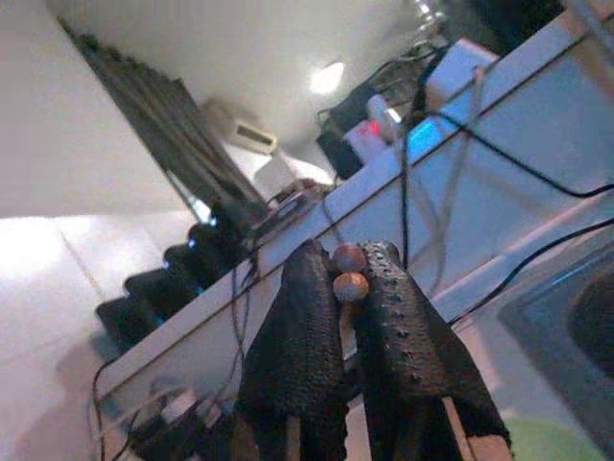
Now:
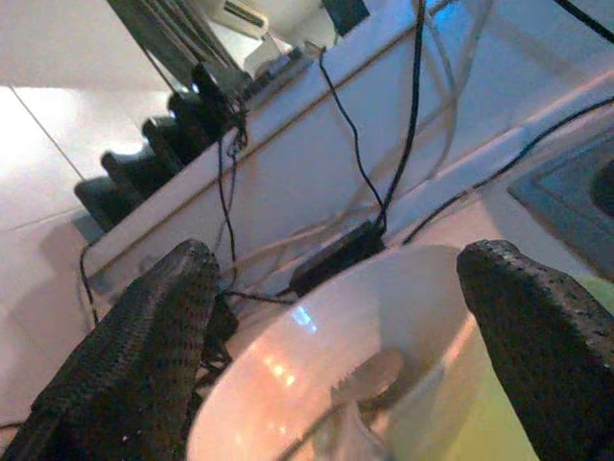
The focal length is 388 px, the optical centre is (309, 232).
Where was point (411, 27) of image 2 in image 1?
[397, 175]
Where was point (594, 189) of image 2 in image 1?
[570, 324]
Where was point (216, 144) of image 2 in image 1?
[230, 272]
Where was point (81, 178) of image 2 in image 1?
[103, 298]
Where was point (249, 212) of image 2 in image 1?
hidden
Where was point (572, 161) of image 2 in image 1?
[551, 290]
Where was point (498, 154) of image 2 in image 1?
[487, 279]
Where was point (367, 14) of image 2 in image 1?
[362, 166]
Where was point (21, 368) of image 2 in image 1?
out of view
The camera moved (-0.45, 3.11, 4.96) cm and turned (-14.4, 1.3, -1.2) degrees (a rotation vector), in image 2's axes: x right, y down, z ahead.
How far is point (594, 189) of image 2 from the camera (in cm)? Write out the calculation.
Match in image 1: (570, 324)
Lens distortion: small
With the camera's turn undone = (570, 324) rotated by (14.4, -1.3, 1.2) degrees = (549, 229)
Parallax in x = 549 − 594 = -45 px
Pixels from centre = 549 − 309 = 240 px
Depth = (focal length × move right − pixels from centre × move ahead) ÷ parallax = (388 × (-0.45) − 240 × 4.96) ÷ (-45) = (-174.6 − 1190.4) ÷ (-45) = -1365 ÷ (-45) = 30.3 cm
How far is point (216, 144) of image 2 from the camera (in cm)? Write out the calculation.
Match in image 1: (230, 272)
Lens distortion: small
With the camera's turn undone = (230, 272) rotated by (14.4, -1.3, 1.2) degrees = (220, 172)
Parallax in y = 172 − 144 = 28 px
Pixels from centre = 172 − 232 = -60 px
Depth = (focal length × move down − pixels from centre × move ahead) ÷ parallax = (388 × 3.11 − (-60) × 4.96) ÷ 28 = (1206.68 − (-297.6)) ÷ 28 = 1504.28 ÷ 28 = 53.7 cm
